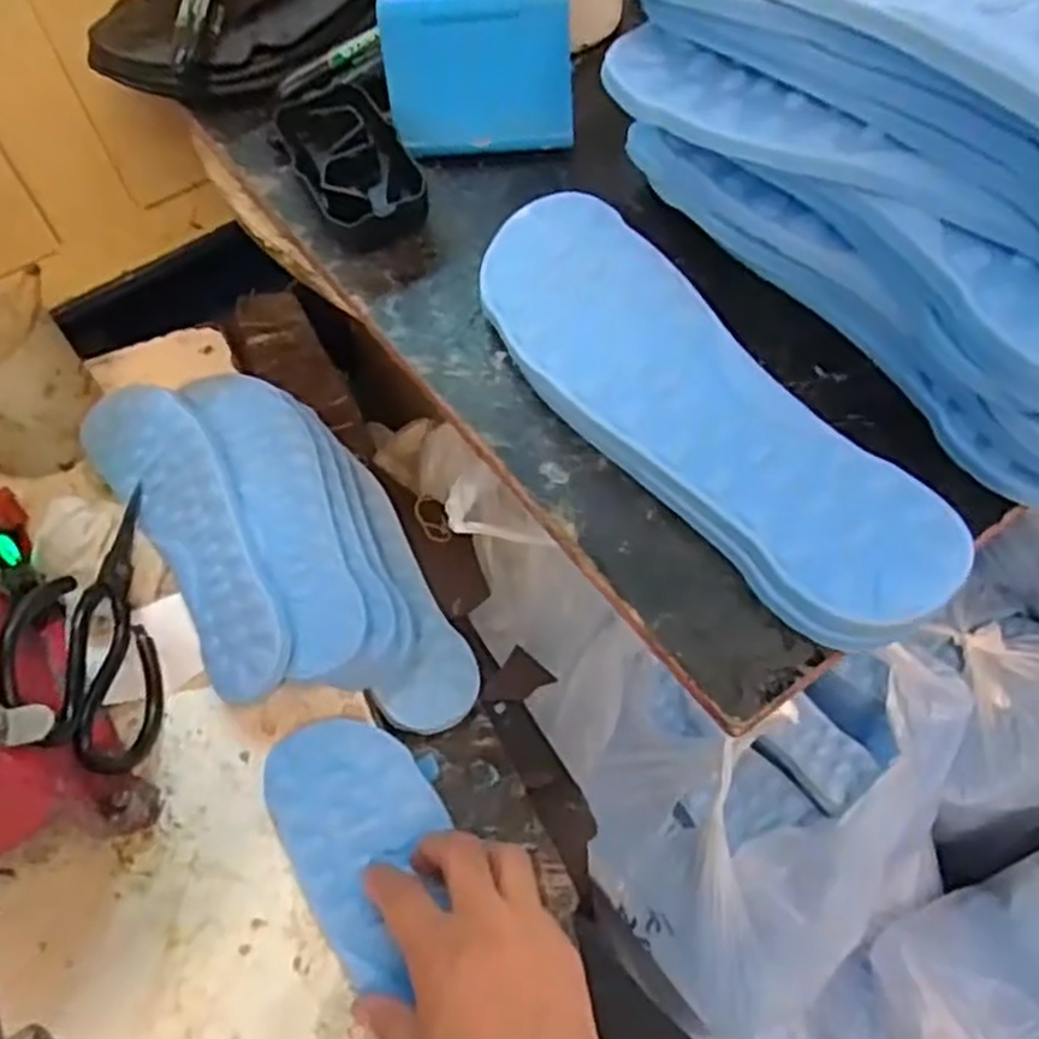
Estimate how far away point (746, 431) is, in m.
0.335
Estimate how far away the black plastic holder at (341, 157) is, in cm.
44.7
